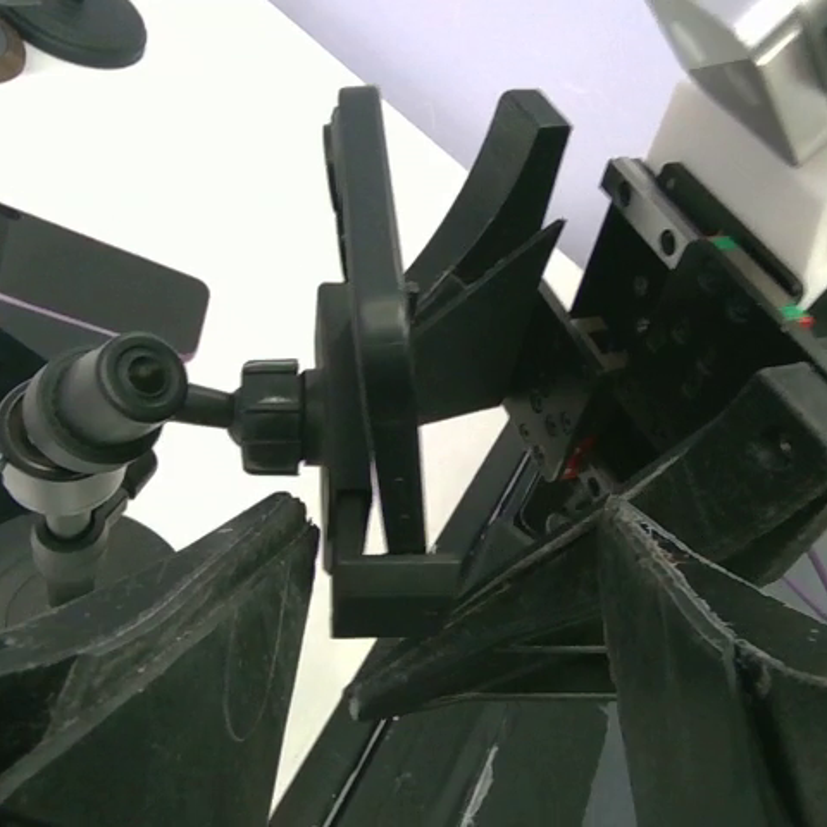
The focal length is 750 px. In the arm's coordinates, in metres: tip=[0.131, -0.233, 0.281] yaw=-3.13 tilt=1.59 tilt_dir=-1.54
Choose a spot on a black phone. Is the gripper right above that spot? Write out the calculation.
Black phone: at (11, 254)
Where the gripper would land: (142, 800)
Offset right in the image ~ -0.159 m
Offset up in the image ~ 0.273 m
Image right, in the arm's axes = (cos(yaw), sin(yaw)) = (cos(-3.13), sin(-3.13)) = (-1.000, -0.012)
Image up, in the arm's axes = (-sin(yaw), cos(yaw)) = (0.012, -1.000)
Move = offset right * image right + offset up * image up = -0.159 * (-1.000, -0.012) + 0.273 * (0.012, -1.000) = (0.162, -0.271) m
Target = tip + move = (0.131, -0.233) + (0.162, -0.271) = (0.293, -0.504) m
Length of the move = sqrt(0.162**2 + (-0.271)**2) = 0.316 m
Lined up (within 0.02 m)? 0.316 >= 0.02, so no
